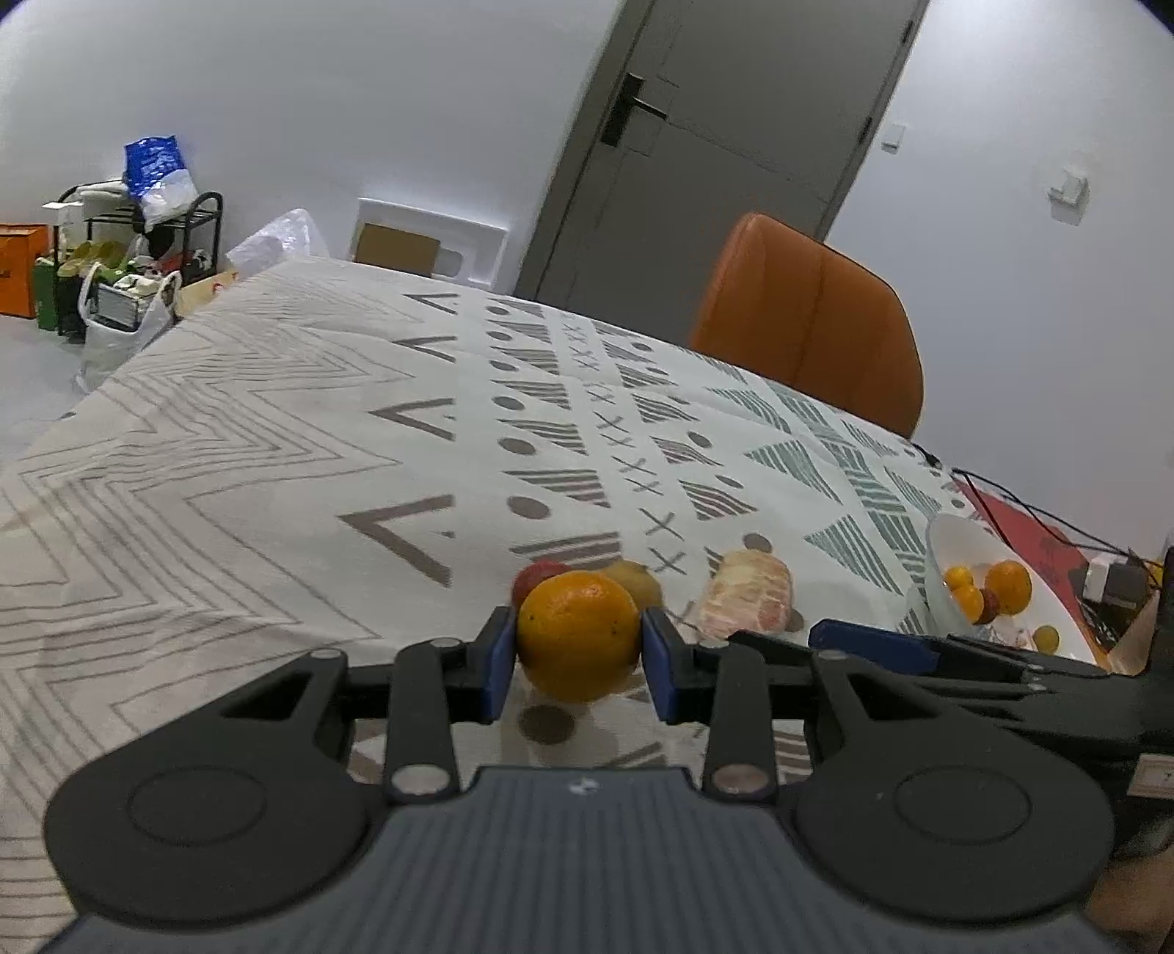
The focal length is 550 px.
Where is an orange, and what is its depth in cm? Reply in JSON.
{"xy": [578, 635], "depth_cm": 13.2}
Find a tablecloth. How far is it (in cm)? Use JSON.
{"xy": [257, 456], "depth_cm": 19.6}
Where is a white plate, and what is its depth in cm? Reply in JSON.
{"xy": [947, 544], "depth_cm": 31.5}
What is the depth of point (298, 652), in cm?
14.3
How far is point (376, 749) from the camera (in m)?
0.13
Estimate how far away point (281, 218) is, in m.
1.20
